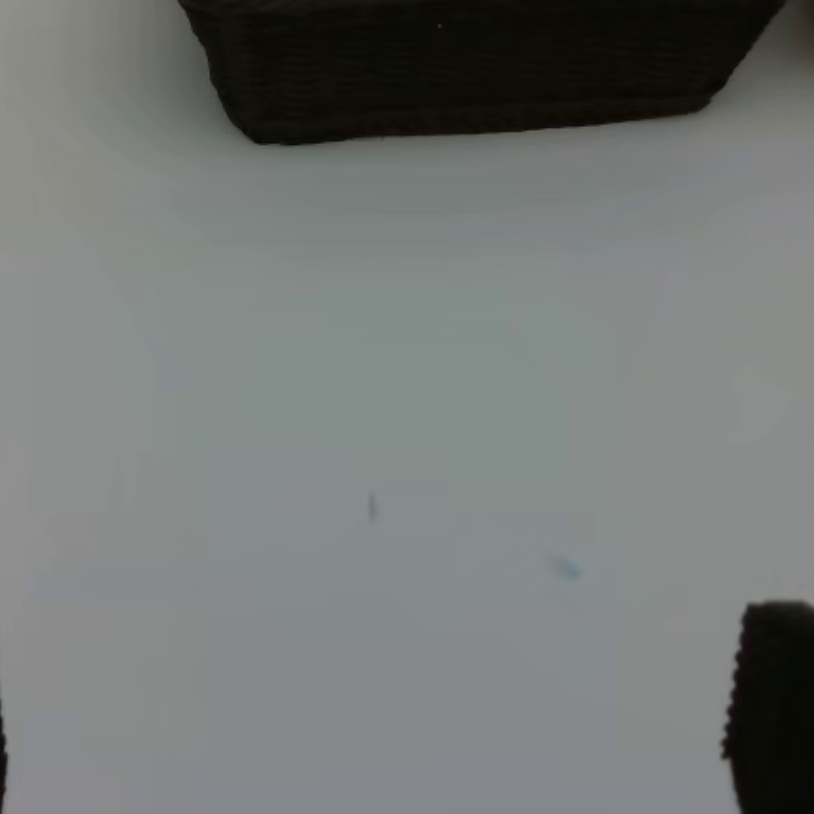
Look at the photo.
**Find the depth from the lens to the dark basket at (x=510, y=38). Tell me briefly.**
0.487 m or so.

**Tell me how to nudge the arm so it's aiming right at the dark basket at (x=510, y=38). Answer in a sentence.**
You'd go 0.073 m right and 0.013 m up.

